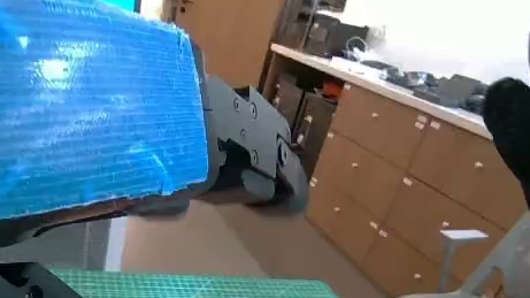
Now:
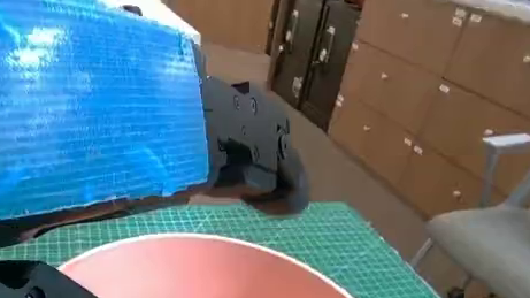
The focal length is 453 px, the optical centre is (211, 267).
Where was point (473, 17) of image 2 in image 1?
[432, 124]
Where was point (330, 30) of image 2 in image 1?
[308, 119]
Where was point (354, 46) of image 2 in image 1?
[329, 135]
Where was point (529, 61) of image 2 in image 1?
[479, 167]
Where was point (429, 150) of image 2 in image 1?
[393, 234]
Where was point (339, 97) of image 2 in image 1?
[313, 178]
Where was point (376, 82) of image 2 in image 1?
[347, 169]
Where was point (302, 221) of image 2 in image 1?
[286, 296]
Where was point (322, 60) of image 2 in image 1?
[299, 143]
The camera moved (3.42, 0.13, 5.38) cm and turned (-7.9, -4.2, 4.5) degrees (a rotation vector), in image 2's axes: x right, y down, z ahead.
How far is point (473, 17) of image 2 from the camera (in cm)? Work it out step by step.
Same point in image 1: (432, 124)
Lens distortion: small
With the camera's turn undone = (432, 124) rotated by (7.9, 4.2, -4.5) degrees = (474, 24)
Shift in y = 24 - 17 = 7 px, too small to triangulate
Depth: about 170.0 cm
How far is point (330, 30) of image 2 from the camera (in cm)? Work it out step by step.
Same point in image 1: (308, 119)
Lens distortion: small
With the camera's turn undone = (308, 119) rotated by (7.9, 4.2, -4.5) degrees = (335, 33)
Shift in x = 335 - 330 = 5 px, too small to triangulate
Depth: about 260.4 cm
